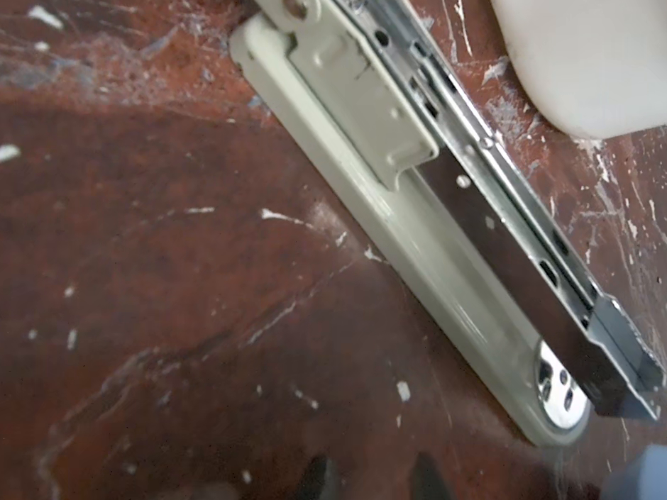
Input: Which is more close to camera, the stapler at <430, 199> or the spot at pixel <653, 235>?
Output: the stapler at <430, 199>
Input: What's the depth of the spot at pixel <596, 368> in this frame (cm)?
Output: 12.8 cm
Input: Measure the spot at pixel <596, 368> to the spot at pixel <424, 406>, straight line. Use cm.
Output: 4.8 cm
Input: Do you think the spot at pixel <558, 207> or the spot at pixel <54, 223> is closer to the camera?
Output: the spot at pixel <54, 223>
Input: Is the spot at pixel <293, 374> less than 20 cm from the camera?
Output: yes
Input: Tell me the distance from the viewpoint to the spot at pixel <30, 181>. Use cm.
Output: 8.7 cm
